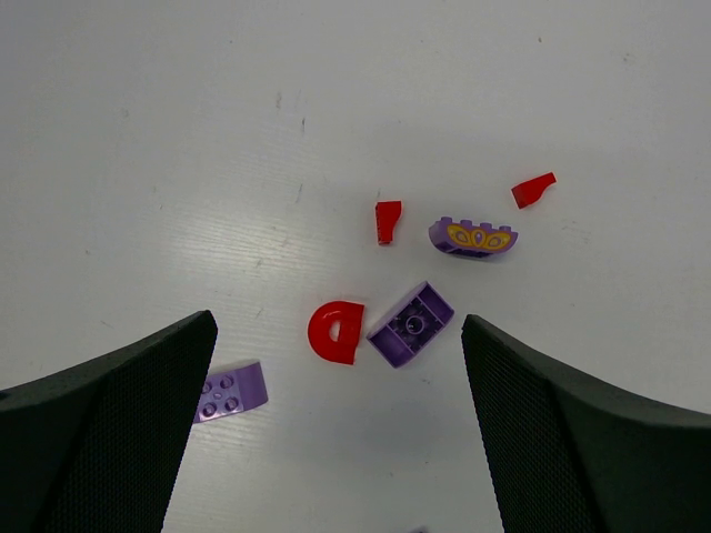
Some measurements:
| farther target (point column 169, row 452, the purple brick @ column 411, row 324) | the purple brick @ column 411, row 324 |
| front-most of point column 277, row 277, point column 587, row 398 | point column 587, row 398 |
| point column 594, row 508 vs point column 119, row 289 farther | point column 119, row 289 |
| point column 107, row 134 observed depth | 34 cm |
| point column 308, row 512 depth estimate | 33 cm |
| direct distance the purple brick @ column 411, row 324–point column 594, row 508 | 25 cm |
